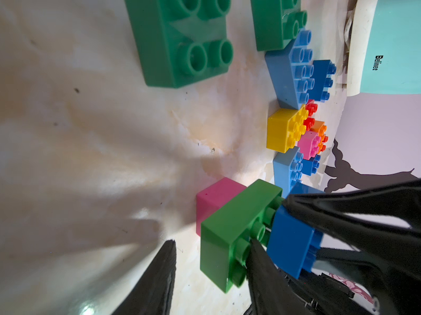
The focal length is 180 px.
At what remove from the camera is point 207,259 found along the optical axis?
0.305ft

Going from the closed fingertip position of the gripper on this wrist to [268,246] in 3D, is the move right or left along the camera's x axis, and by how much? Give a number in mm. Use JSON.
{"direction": "right", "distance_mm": 34}

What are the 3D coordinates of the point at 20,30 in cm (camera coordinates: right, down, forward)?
(-4.6, -2.9, 4.2)

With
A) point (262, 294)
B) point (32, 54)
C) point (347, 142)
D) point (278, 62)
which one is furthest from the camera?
point (347, 142)

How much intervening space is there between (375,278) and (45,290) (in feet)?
0.55

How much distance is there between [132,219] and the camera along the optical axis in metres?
0.08

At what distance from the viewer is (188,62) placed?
0.179 feet

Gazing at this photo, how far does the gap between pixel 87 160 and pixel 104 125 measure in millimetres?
13

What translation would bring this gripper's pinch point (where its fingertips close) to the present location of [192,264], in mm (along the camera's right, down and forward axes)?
(-12, 24, 32)

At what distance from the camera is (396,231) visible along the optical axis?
2.88 inches

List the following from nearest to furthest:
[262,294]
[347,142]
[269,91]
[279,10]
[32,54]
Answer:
1. [32,54]
2. [262,294]
3. [279,10]
4. [269,91]
5. [347,142]

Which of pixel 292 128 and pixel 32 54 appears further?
pixel 292 128

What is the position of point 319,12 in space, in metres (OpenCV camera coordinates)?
(0.125, -0.158, 0.199)

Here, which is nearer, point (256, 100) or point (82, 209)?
point (82, 209)

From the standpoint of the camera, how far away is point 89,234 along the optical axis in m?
0.07

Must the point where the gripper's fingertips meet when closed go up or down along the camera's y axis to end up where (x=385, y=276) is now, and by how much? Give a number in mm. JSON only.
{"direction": "down", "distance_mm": 18}

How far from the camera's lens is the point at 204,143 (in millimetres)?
106

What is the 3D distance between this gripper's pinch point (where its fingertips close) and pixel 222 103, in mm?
80

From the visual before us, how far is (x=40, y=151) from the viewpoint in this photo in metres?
0.05

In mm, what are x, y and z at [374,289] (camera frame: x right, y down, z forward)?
(100, 75, 111)

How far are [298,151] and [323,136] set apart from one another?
121 mm

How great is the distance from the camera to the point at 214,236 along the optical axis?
84 millimetres

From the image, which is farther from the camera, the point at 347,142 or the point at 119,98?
the point at 347,142

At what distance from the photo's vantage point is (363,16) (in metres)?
0.29

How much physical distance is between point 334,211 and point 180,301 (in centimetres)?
11.8

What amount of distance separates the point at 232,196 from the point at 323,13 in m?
0.25

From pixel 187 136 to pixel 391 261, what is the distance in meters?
0.10
